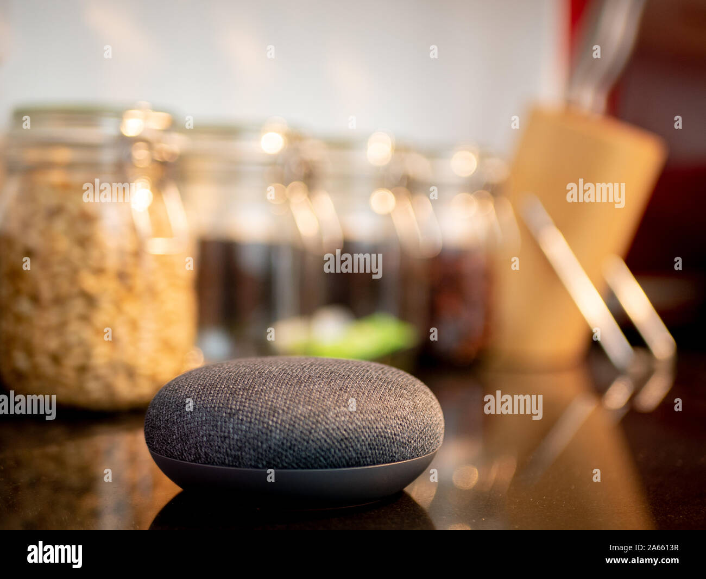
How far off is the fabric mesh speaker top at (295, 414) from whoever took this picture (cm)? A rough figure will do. Approximately 35 cm
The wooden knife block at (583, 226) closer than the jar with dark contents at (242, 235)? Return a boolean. False
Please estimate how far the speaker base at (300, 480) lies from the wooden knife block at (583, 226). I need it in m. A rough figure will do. Approximately 0.41 m
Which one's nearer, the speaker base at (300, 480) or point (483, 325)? The speaker base at (300, 480)
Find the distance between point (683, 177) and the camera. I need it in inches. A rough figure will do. Approximately 37 in
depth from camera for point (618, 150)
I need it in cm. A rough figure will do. Approximately 67 cm
